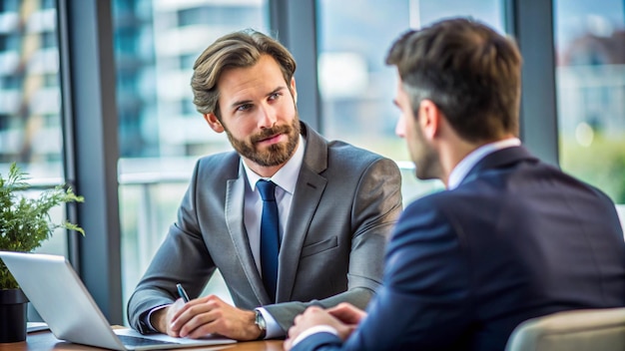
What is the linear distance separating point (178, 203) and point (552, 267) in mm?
3315

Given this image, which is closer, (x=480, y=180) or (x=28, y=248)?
(x=480, y=180)

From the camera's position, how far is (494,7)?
4785mm

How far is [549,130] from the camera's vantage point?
180 inches

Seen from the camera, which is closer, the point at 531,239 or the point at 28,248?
the point at 531,239

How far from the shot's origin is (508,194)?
1590mm

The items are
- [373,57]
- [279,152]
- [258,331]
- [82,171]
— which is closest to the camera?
[258,331]

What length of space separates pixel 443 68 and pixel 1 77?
2731 millimetres

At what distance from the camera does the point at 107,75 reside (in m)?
3.94

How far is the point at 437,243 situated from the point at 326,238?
112 centimetres

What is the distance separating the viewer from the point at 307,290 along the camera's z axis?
2.66 metres

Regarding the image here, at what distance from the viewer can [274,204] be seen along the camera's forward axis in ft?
8.93

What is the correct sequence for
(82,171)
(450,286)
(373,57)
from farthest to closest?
(373,57)
(82,171)
(450,286)

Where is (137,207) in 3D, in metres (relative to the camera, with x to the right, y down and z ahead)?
(-0.87, 0.16, 4.50)

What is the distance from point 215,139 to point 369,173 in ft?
7.25

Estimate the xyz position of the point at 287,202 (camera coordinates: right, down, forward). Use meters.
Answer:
(-0.08, 0.08, 2.73)

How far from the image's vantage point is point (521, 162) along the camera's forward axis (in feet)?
5.50

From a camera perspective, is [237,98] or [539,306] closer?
[539,306]

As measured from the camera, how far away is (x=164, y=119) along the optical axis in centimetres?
459

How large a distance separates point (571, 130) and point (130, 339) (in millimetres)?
3011

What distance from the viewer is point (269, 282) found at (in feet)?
8.87

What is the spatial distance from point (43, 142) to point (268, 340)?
218 centimetres

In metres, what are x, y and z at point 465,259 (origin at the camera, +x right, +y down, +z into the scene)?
(0.26, 0.14, 1.51)
